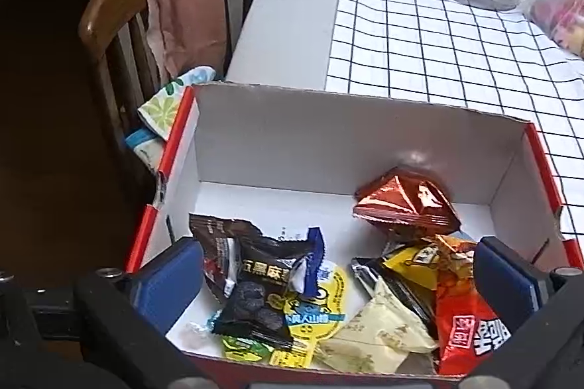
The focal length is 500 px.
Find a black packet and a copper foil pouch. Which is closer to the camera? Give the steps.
Black packet: pixel (251, 273), depth: about 31.4 cm
Copper foil pouch: pixel (407, 203), depth: about 36.7 cm
Comparison: 31.4 < 36.7
Closer to the camera: black packet
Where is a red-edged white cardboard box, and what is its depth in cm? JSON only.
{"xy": [345, 128], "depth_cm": 39.7}
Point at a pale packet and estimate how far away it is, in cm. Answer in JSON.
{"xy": [378, 336], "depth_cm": 29.3}
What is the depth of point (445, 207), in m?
0.364
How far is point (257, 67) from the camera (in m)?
0.577
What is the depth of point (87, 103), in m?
1.535
